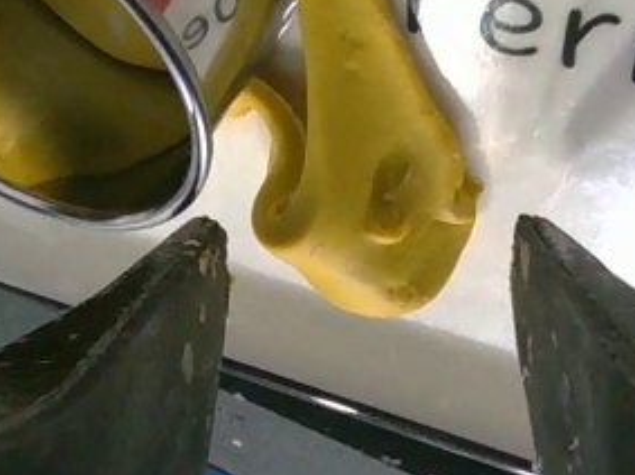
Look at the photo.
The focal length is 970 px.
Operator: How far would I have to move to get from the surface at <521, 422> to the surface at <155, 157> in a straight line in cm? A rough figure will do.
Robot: 10 centimeters
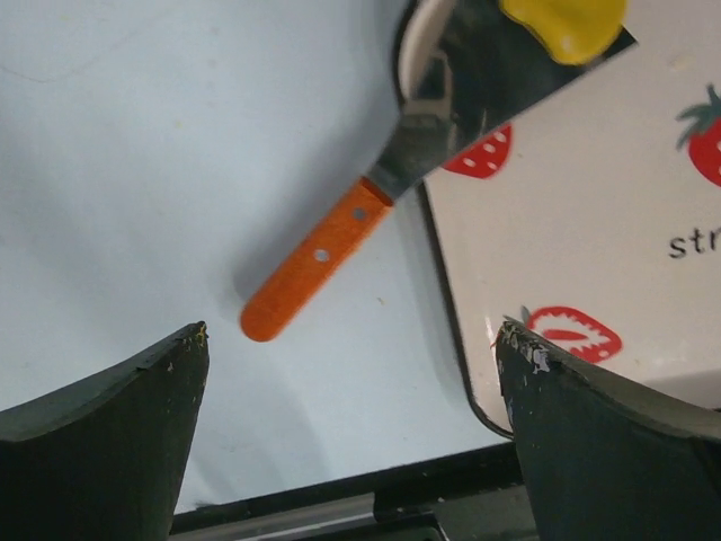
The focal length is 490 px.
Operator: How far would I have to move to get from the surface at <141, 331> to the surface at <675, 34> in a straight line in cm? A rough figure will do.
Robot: 34 centimeters
